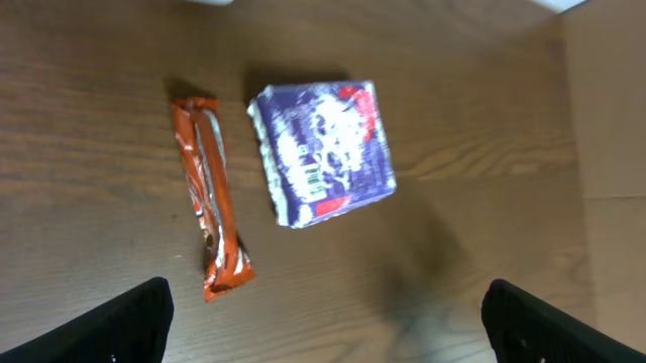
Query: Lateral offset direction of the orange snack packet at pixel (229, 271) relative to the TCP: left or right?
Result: left
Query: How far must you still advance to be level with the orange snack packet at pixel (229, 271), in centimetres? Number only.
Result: 14.1
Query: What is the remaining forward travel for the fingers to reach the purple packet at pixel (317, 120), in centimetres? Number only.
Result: 22.2
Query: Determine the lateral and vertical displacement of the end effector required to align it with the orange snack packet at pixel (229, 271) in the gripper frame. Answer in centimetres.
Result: 7.9 left, then 11.5 down
